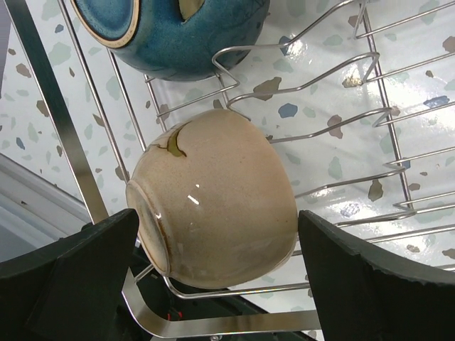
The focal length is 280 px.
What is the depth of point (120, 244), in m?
0.127
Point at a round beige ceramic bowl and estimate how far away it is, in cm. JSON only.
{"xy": [209, 191], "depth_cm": 13.2}
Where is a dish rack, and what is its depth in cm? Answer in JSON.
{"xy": [293, 321], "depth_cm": 15.5}
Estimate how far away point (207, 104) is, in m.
0.249
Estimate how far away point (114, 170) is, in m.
0.292
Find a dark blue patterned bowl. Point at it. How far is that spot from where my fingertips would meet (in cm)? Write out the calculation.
Where the fingertips would meet: pixel (216, 218), depth ≈ 14.8 cm
Dark blue patterned bowl: pixel (169, 39), depth ≈ 14.1 cm
Ahead = object depth − fingertip depth = 14.1 − 14.8 = -0.7 cm
Right of the fingertips ≈ -2.4 cm
Down from the fingertips ≈ -9.2 cm
Straight-line distance = √(ahead² + right² + down²) = √((-0.7)² + (-2.4)² + (-9.2)²) = 9.5 cm
